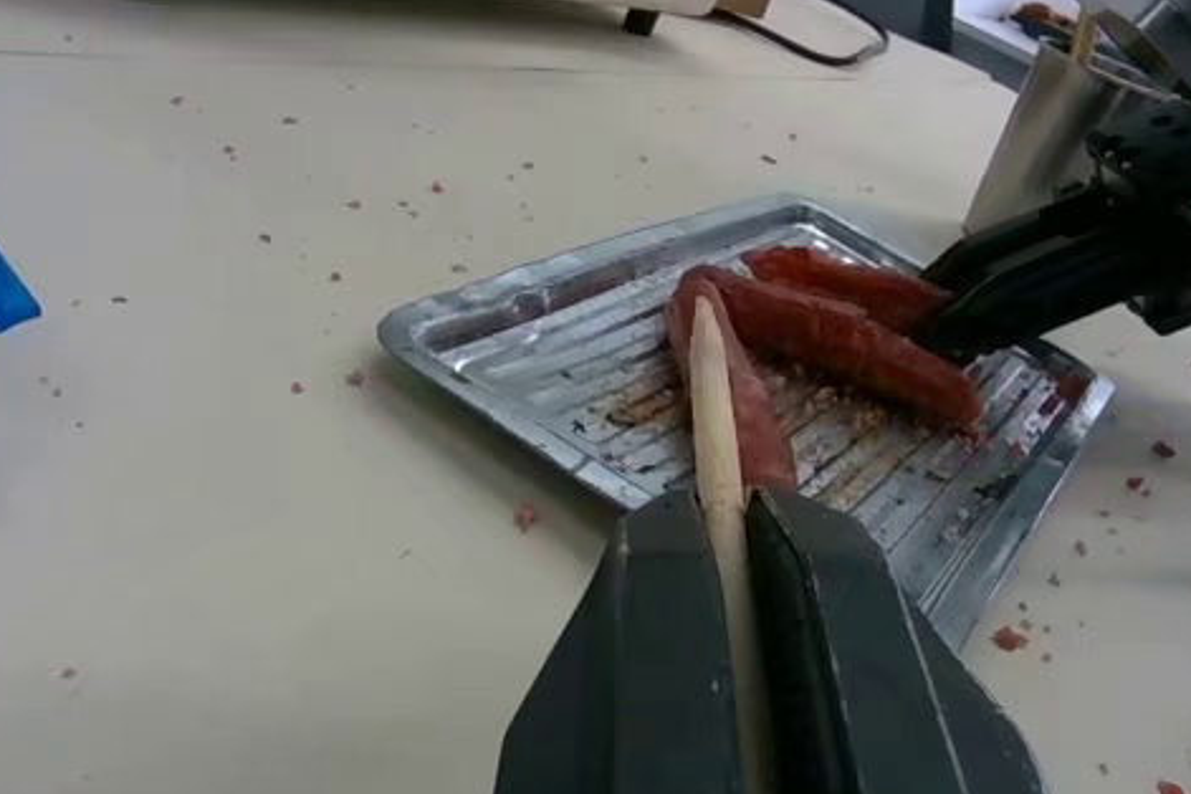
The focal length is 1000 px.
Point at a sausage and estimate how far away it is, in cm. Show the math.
Position in the image: (888, 294)
Edge pixels: (763, 249), (933, 314)
Apparent size = √((933 − 763)² + (314 − 249)²) = 182 px
Physical size ≈ 5.6 cm
Distance = focal length × physical size / apparent size = 1000 × 5.6 / 182 = 30.8 cm
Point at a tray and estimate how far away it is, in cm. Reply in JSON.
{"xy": [549, 345], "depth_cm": 24.6}
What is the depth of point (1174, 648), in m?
0.235
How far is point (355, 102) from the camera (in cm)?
35.1
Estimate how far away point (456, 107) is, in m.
0.379
